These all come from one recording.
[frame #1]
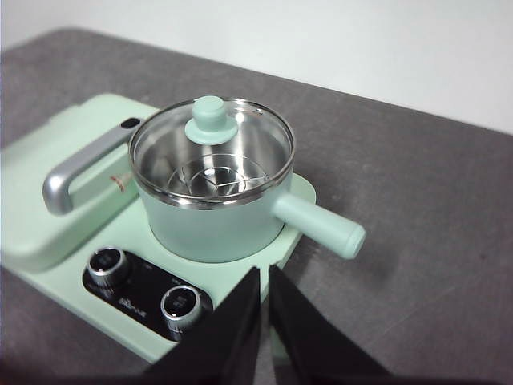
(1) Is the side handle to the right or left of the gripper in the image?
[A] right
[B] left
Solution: B
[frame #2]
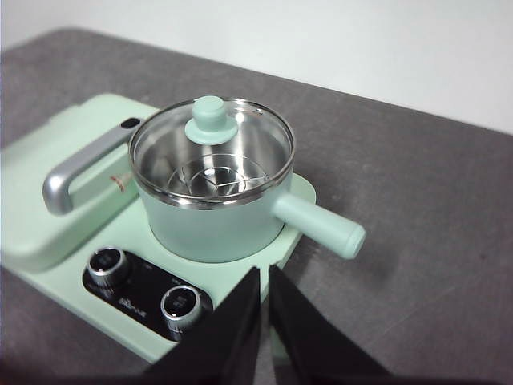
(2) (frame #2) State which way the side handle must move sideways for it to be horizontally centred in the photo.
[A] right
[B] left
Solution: A
